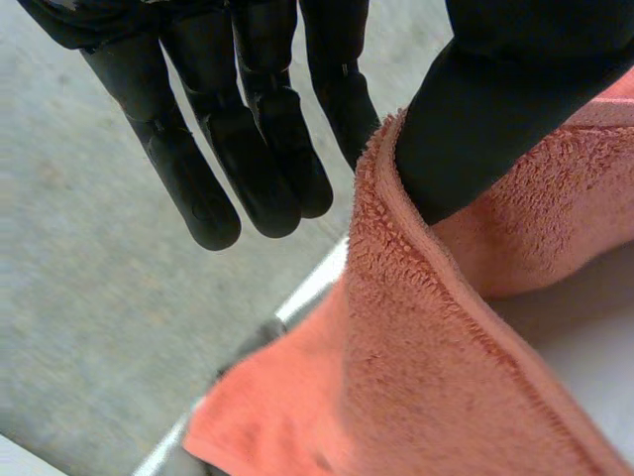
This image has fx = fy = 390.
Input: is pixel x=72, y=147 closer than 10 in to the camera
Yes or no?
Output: No.
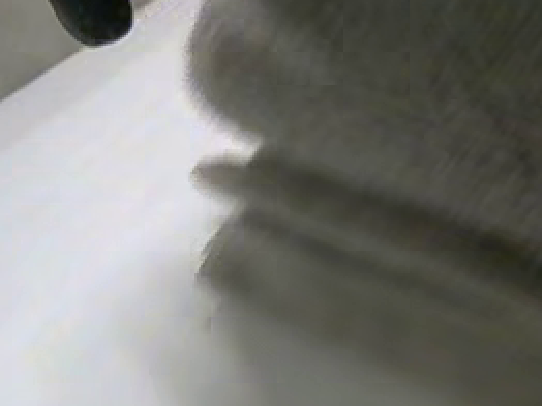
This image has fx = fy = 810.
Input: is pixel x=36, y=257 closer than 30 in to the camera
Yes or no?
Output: Yes.
